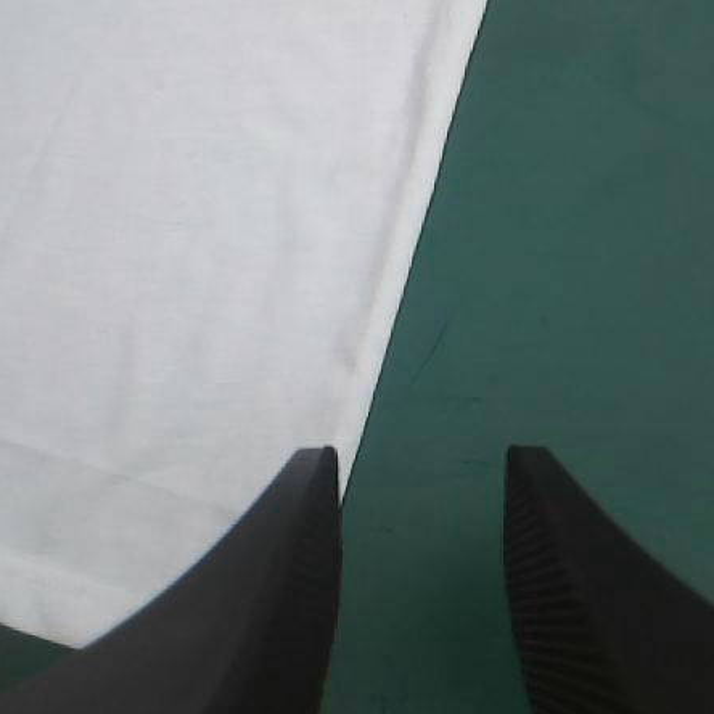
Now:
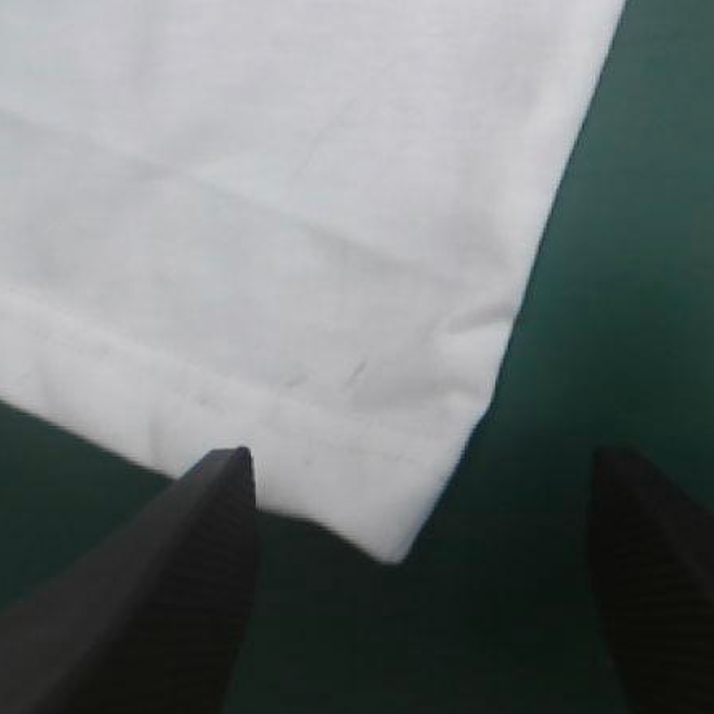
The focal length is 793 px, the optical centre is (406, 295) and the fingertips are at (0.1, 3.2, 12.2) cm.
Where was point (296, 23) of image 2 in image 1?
[206, 394]
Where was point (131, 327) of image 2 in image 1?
[100, 574]
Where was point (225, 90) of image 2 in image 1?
[164, 431]
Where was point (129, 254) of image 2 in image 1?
[100, 530]
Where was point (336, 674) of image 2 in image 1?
out of view
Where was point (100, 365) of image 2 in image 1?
[79, 600]
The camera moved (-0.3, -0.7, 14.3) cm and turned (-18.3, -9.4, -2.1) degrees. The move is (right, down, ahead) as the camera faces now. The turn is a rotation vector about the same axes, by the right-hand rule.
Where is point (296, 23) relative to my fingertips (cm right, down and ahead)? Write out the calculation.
In image 1: (206, 394)
Lens distortion: small
Corrected for the turn = (206, 394) rotated by (18.3, 9.4, 2.1) degrees = (341, 133)
Shift in y = 133 - 23 = 110 px
Pixels from centre = 133 - 295 = -162 px
Depth = (focal length * move down - pixels from centre * move ahead) / shift = (793 * (-0.7) - (-162) * 14.3) / 110 = (-555.1 - (-2316.6)) / 110 = 1761.5 / 110 = 16.0 cm
Right of the camera = (x - centre x) * depth / focal length = (296 - 406) * 16.0 / 793 = -2.2 cm
Down from the camera = (y - centre y) * depth / focal length = (23 - 295) * 16.0 / 793 = -5.5 cm
From the fingertips = (right, down, depth) - fingertips = (-2.2, -5.5, 16.0) - (0.1, 3.2, 12.2) = (-2.3, -8.7, 3.8) cm
Would closing now pinch that exact spot? no
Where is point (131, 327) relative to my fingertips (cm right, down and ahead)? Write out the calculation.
In image 1: (100, 574)
Lens distortion: small
Corrected for the turn = (100, 574) rotated by (18.3, 9.4, 2.1) degrees = (250, 295)
Shift in x = 250 - 131 = 119 px
Pixels from centre = 250 - 406 = -156 px
Depth = (focal length * move right - pixels from centre * move ahead) / shift = (793 * (-0.3) - (-156) * 14.3) / 119 = (-237.9 - (-2230.8)) / 119 = 1992.9 / 119 = 16.7 cm
Right of the camera = (x - centre x) * depth / focal length = (131 - 406) * 16.7 / 793 = -5.8 cm
Down from the camera = (y - centre y) * depth / focal length = (327 - 295) * 16.7 / 793 = 0.7 cm
From the fingertips = (right, down, depth) - fingertips = (-5.8, 0.7, 16.7) - (0.1, 3.2, 12.2) = (-5.9, -2.5, 4.5) cm
Would closing now pinch that exact spot? no
